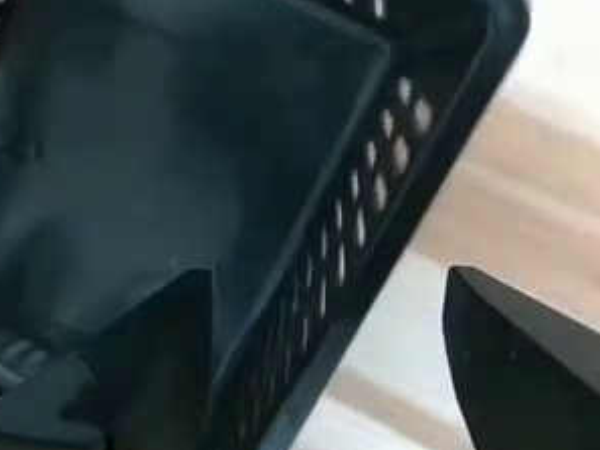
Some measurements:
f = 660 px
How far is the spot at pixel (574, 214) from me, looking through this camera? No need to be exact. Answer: About 15 cm.
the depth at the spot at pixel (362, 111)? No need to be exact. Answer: It's 15 cm away.
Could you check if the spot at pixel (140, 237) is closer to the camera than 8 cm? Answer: No
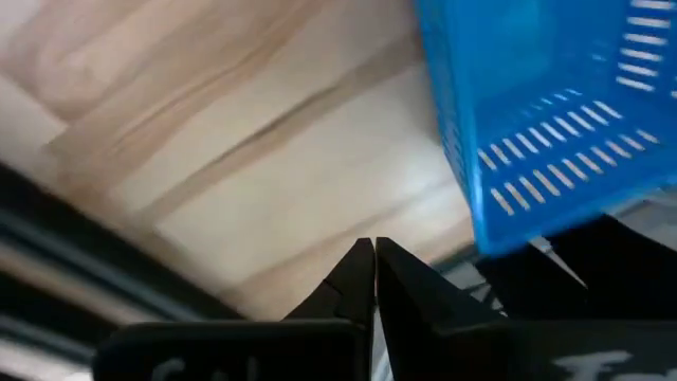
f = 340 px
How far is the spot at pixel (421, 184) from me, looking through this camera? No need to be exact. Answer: About 19 cm.
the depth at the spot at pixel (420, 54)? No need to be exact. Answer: It's 14 cm away.
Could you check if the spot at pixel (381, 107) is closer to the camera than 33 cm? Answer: Yes
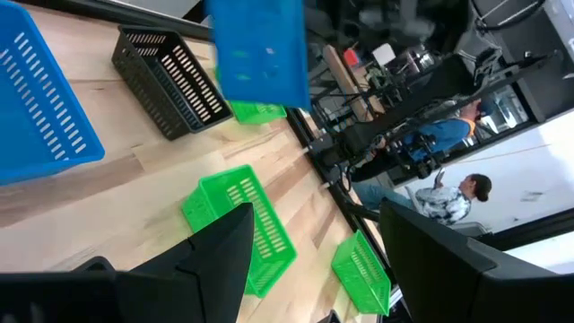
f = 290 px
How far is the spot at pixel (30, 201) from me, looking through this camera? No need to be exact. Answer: About 24 cm.
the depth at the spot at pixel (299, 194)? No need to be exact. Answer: It's 63 cm away.
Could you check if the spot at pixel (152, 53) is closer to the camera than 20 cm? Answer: No
